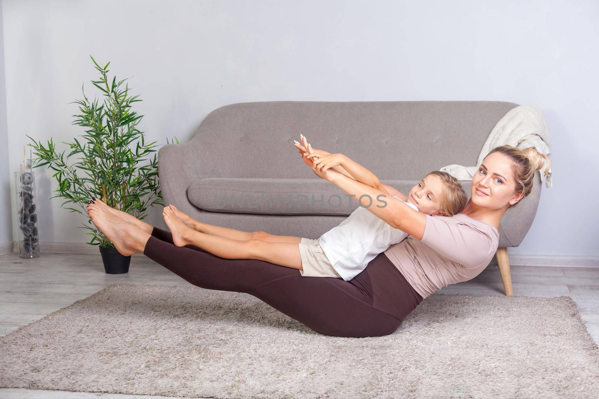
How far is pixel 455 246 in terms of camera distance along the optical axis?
145cm

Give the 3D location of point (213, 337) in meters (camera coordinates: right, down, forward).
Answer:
(-0.29, 0.46, 1.64)

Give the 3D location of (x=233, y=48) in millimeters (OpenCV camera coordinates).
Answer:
(-425, -970, 3168)

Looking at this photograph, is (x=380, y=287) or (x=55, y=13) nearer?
(x=380, y=287)

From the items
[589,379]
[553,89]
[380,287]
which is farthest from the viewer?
[553,89]

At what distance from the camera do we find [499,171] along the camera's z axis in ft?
5.16

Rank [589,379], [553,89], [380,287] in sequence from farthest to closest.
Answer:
1. [553,89]
2. [380,287]
3. [589,379]

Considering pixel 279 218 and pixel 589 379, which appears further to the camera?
pixel 279 218

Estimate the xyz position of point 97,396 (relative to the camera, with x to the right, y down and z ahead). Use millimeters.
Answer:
(-513, 502, 1253)

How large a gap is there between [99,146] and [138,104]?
2.22 ft

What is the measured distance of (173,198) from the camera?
241 cm

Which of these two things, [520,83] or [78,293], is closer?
[78,293]

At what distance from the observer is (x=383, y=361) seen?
1.45 meters

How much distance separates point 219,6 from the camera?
3.15 m

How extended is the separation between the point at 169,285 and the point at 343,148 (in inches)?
48.5

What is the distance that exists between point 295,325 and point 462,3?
7.15 feet

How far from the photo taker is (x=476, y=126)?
8.99ft

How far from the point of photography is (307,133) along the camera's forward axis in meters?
2.93

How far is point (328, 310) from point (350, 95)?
1826 mm

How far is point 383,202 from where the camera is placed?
1414 millimetres

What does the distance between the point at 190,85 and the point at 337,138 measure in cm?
107

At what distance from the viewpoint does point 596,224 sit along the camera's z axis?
2.88 metres

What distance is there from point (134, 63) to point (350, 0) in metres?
1.46
